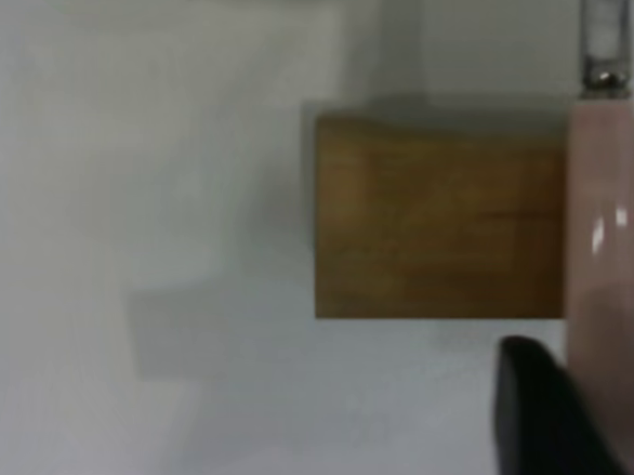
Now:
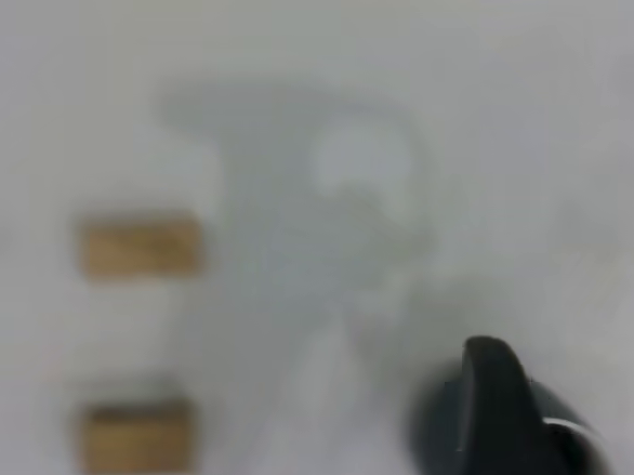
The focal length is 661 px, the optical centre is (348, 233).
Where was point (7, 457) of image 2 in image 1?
[126, 235]
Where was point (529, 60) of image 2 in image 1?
out of view
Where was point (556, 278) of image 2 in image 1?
out of view
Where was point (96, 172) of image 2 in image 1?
out of view
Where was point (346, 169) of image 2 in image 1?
out of view
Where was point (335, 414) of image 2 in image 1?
out of view
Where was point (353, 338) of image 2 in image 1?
out of view
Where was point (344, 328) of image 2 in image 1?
out of view
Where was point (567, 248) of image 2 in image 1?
out of view
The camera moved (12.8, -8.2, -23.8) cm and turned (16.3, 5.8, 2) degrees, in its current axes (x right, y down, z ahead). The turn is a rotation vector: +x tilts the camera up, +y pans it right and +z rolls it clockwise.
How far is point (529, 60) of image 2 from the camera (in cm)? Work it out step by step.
In image 1: out of view, so can't triangulate
Estimated depth ~ 41.5 cm
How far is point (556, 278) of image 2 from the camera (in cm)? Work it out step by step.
In image 1: out of view, so can't triangulate
Estimated depth ~ 42.2 cm
